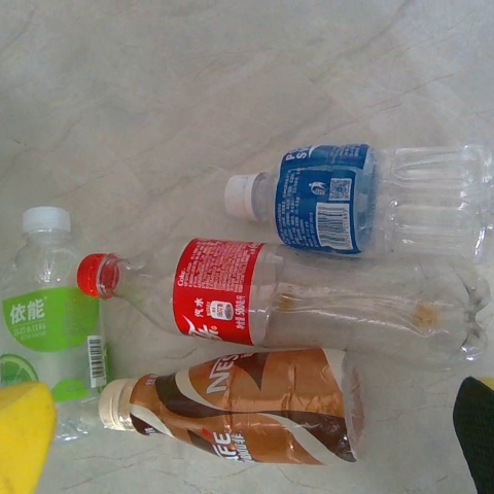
Which should be considered farther from the gripper's fingertips, the brown coffee bottle seen at x=243, y=407 or the red-labelled bottle seen at x=315, y=304?
1: the brown coffee bottle 2: the red-labelled bottle
2
Would you say the lime-labelled bottle seen at x=49, y=329 or the blue-labelled bottle seen at x=377, y=201 is farther from the gripper's fingertips?
1: the lime-labelled bottle 2: the blue-labelled bottle
1
